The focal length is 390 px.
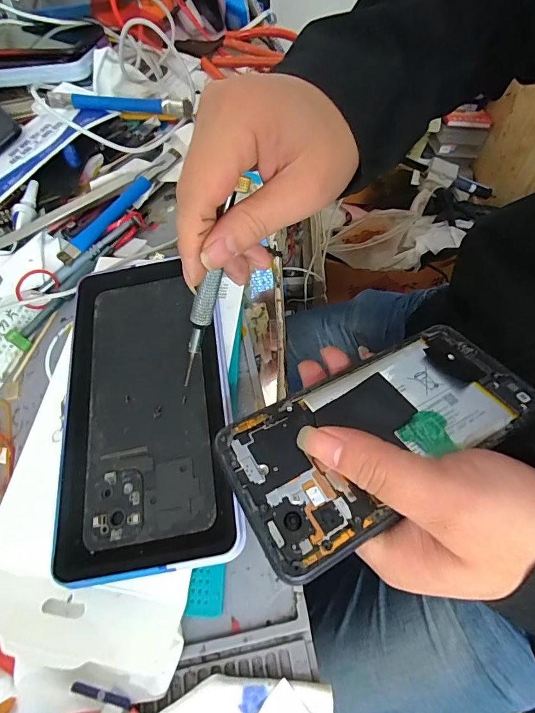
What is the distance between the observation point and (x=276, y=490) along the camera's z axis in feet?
0.587

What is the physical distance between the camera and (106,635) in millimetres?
200

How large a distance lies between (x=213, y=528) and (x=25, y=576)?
103mm

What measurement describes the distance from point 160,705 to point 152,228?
0.296 meters

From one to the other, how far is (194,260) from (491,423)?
16.7cm

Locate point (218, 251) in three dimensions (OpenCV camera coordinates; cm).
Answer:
(-2.4, -5.3, 18.3)

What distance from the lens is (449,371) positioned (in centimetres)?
22.2

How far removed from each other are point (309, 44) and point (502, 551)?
24.6 cm

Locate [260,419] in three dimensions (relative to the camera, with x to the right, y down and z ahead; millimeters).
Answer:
(-4, 29, 203)

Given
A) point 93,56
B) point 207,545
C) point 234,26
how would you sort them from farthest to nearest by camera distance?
point 234,26, point 93,56, point 207,545

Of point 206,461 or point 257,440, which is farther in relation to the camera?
point 206,461

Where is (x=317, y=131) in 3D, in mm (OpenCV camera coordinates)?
(23, -104, 166)

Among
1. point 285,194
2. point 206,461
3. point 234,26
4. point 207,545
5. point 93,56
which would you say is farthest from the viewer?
point 234,26

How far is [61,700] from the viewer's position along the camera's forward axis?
0.635ft

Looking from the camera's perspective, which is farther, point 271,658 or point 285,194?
point 271,658

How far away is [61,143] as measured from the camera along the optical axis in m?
0.309

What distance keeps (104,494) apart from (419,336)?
0.204 meters

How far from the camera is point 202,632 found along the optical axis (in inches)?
8.17

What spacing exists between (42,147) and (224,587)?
36.3 cm

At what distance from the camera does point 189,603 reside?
0.209 metres

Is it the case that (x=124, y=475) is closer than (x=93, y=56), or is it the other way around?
(x=124, y=475)

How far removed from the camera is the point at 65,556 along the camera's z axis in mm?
207

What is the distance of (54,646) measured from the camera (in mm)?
197
